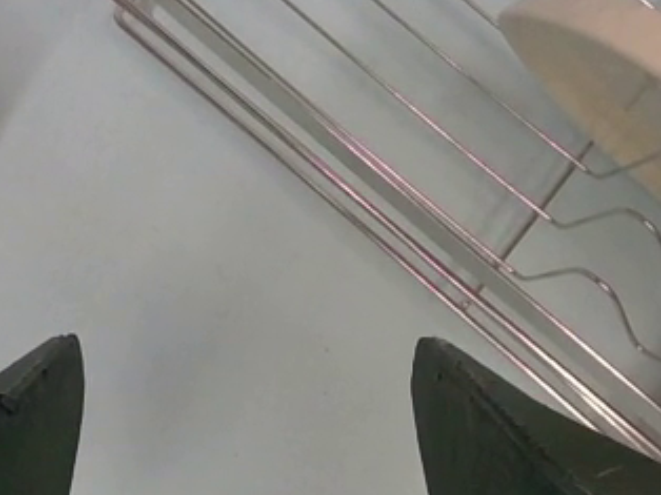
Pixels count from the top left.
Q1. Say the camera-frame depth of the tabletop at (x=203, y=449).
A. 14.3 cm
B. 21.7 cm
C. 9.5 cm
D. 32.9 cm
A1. D

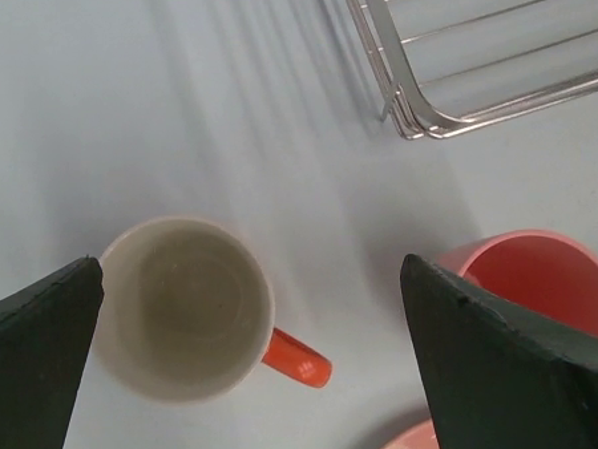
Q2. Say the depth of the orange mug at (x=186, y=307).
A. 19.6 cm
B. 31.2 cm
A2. B

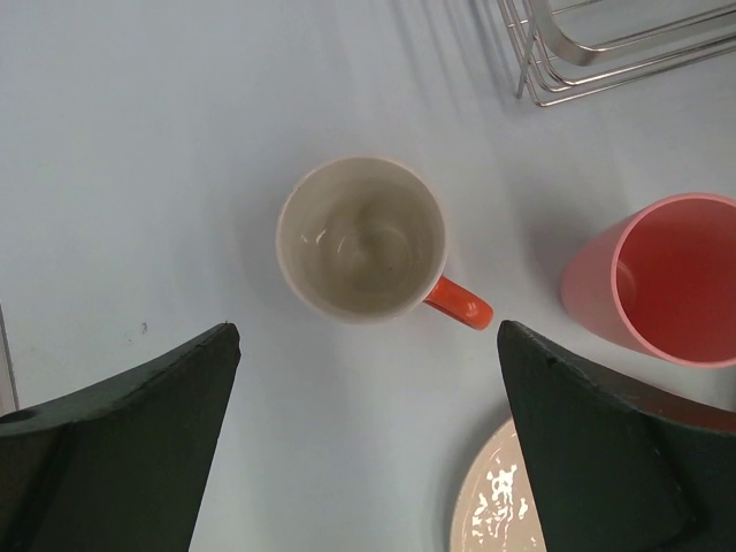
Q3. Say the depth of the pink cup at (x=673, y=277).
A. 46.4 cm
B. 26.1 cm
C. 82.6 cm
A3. B

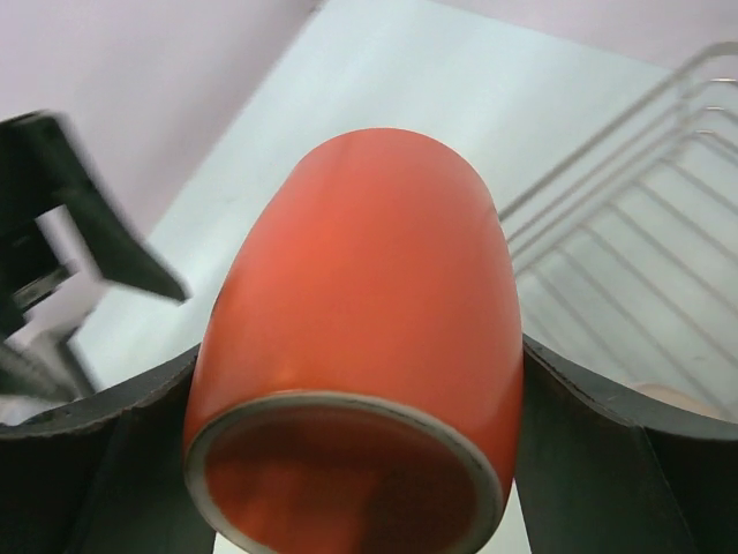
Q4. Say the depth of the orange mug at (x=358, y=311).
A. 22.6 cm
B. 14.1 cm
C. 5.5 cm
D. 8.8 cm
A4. D

